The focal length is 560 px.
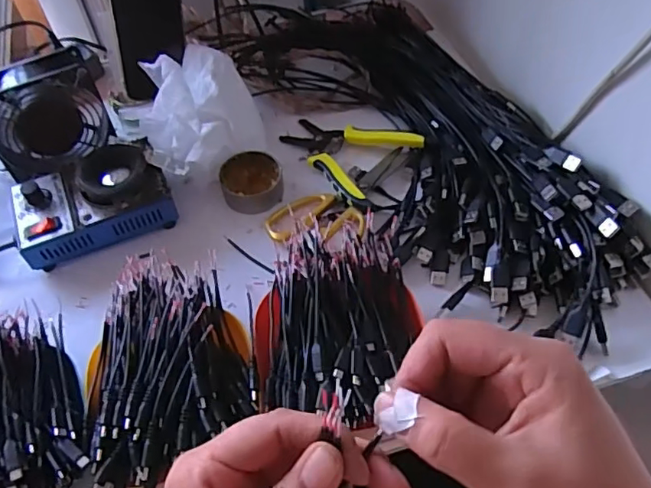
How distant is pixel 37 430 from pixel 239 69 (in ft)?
1.424

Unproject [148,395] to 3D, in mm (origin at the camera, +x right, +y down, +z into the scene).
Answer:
(-131, 112, 397)

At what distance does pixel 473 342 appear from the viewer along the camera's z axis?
22.0 centimetres

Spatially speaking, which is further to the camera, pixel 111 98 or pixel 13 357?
pixel 111 98

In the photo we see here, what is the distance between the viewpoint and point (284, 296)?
1.499 ft

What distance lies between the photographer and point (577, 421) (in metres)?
0.206

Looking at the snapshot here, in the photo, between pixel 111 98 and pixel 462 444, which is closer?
pixel 462 444

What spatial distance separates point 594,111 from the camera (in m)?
0.516

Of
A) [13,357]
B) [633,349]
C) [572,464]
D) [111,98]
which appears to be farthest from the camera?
[111,98]

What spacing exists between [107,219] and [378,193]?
27.0 cm

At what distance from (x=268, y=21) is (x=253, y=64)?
13.9cm

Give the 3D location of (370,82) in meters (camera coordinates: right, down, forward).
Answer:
(0.050, -0.182, 0.648)

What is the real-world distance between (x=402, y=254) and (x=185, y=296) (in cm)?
20.1

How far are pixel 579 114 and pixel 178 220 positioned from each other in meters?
0.397

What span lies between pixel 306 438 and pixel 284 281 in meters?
0.251

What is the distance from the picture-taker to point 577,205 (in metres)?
0.484

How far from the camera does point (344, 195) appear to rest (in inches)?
21.70

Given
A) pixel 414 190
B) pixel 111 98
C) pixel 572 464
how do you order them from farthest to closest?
pixel 111 98 > pixel 414 190 > pixel 572 464

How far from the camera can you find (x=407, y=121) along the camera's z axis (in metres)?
0.618

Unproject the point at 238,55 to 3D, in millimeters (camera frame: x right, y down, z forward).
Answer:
(-100, -212, 637)

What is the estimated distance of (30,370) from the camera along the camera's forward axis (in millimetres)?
421

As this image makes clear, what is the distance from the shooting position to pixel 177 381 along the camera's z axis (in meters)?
0.401

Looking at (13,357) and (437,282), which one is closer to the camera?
(13,357)
